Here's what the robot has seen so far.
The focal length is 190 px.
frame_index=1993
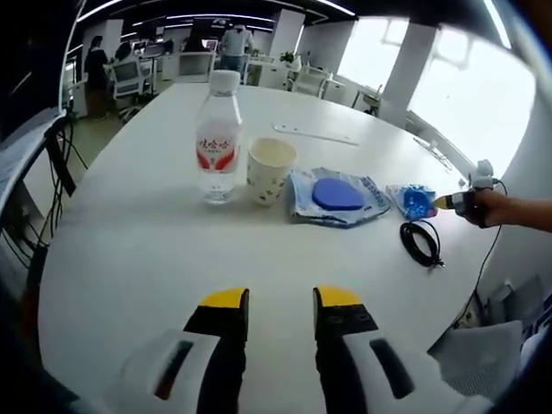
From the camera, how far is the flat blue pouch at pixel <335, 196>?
31.5 cm

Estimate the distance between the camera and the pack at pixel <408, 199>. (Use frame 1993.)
35.5 cm

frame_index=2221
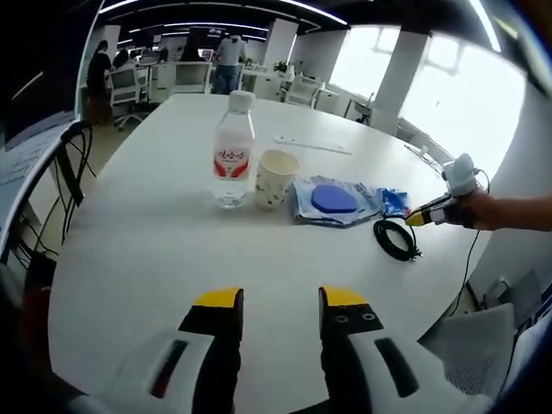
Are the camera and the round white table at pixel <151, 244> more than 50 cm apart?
no

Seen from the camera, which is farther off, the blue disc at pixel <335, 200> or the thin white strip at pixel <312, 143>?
the thin white strip

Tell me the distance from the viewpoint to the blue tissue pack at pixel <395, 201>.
40.7 cm

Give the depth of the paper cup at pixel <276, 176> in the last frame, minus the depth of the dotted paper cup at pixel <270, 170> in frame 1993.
3.8 cm

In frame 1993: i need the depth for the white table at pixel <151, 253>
18.5 cm

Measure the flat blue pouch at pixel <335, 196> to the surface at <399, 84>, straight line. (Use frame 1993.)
328.9 cm

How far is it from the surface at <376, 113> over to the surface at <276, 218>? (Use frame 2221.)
159.5 cm

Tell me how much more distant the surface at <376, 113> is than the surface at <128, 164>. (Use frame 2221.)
102.8 cm

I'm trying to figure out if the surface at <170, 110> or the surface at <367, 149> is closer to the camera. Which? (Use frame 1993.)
the surface at <170, 110>

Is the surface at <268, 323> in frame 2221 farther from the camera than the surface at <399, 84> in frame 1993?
no

